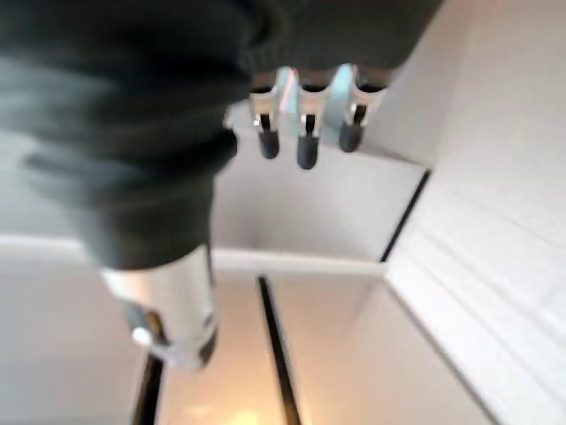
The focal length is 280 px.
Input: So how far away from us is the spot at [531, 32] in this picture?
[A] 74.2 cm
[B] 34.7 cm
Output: A
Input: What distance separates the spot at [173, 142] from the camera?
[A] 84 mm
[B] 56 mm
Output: A
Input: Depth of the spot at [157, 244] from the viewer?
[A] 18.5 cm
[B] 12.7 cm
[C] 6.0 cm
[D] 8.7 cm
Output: B
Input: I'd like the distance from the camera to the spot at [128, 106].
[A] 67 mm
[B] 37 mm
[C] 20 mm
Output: A
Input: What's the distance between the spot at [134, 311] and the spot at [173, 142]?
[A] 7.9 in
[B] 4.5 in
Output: B
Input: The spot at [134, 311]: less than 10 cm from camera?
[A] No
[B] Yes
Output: A
